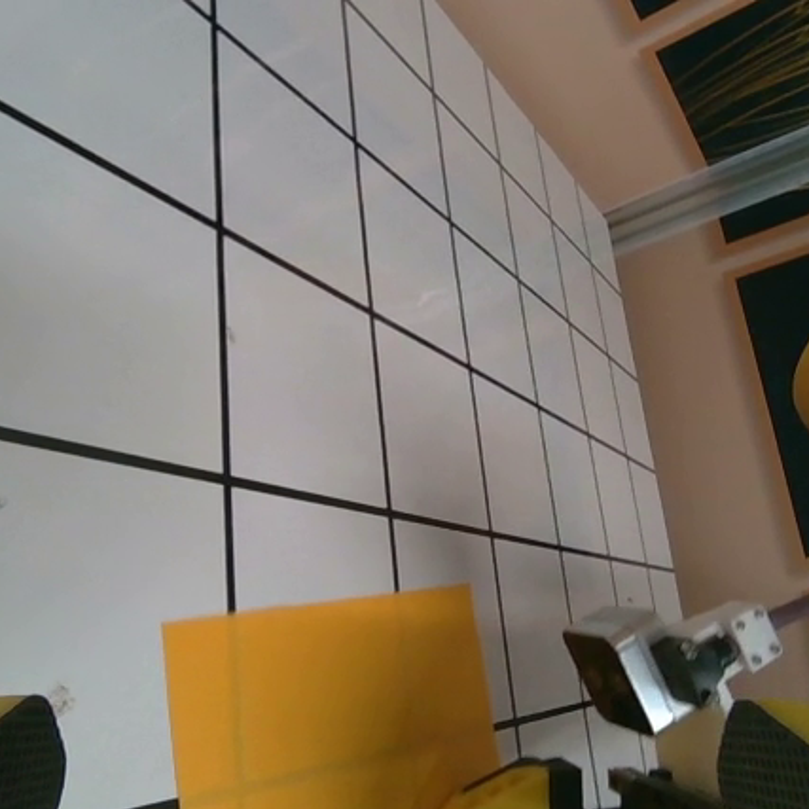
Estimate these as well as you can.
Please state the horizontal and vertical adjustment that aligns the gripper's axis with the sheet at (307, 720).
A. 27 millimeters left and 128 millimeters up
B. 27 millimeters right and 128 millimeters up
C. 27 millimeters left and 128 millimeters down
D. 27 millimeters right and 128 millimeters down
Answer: C.
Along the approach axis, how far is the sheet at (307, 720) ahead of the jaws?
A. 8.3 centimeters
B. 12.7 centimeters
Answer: B.
